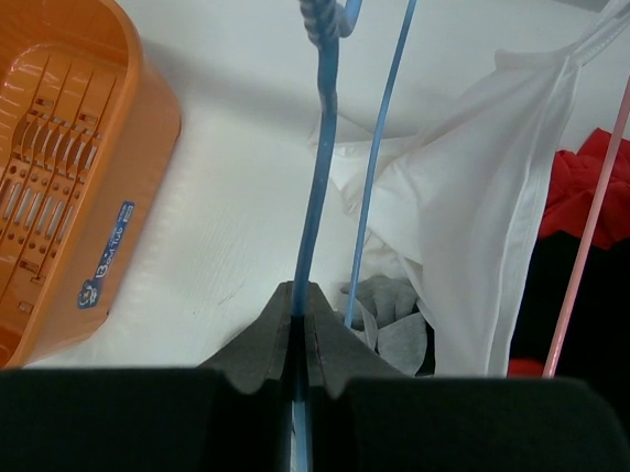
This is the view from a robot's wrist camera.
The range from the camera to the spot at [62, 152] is 51.9 cm.
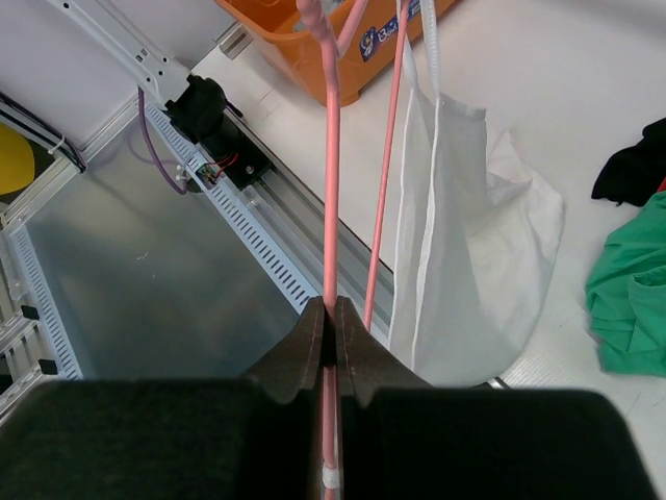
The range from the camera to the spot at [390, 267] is 53.8 cm.
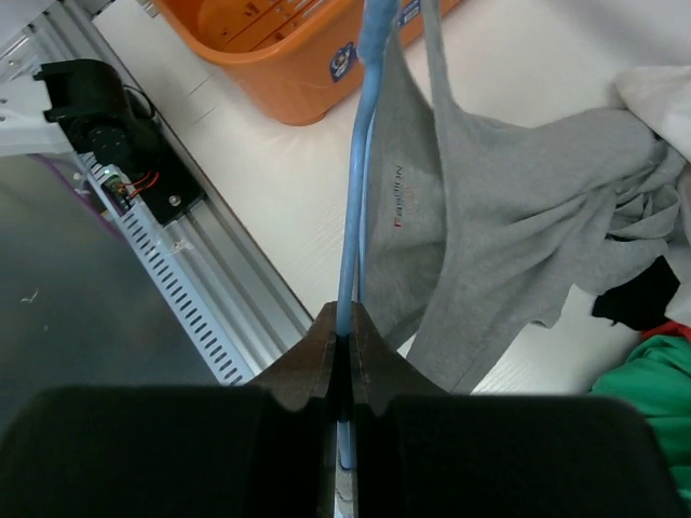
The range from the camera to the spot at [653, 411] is 35.4 cm.
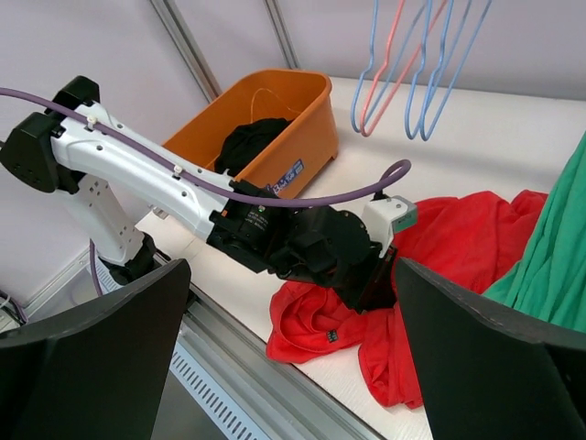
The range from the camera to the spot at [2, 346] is 6.1 cm.
